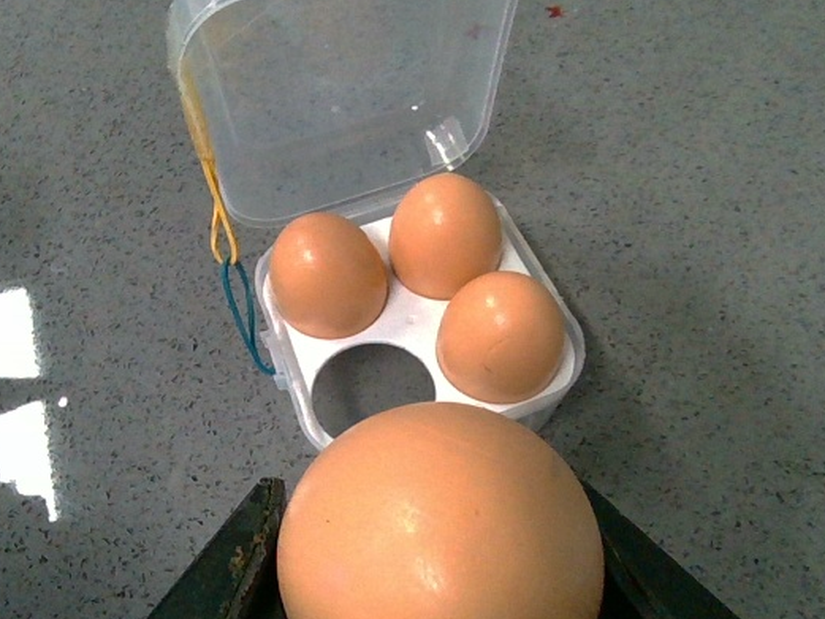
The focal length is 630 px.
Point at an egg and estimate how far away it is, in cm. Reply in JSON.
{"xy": [437, 564], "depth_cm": 6.8}
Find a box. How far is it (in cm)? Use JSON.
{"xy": [309, 421], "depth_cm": 19.9}
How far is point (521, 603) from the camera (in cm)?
6.7
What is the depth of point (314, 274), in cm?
20.4
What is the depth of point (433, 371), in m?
0.211
